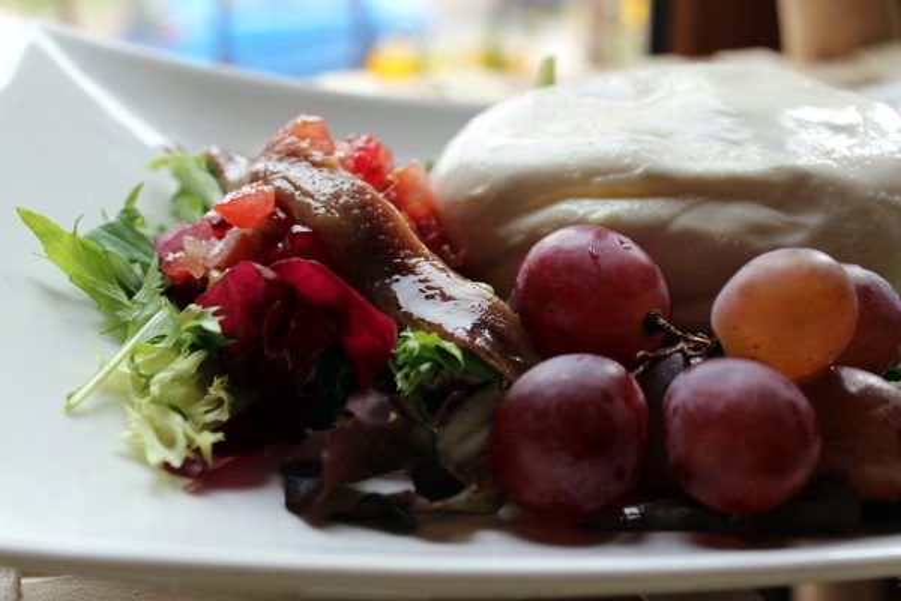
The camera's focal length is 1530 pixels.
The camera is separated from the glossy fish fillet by 234 mm.
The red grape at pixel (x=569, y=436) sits 193 mm from the camera.
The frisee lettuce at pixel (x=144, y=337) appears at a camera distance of 226 mm.
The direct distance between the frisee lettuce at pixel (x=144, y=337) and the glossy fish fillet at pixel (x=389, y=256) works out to 39 mm.
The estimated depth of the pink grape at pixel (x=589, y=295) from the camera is 215 mm.
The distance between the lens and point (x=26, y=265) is 241 mm.
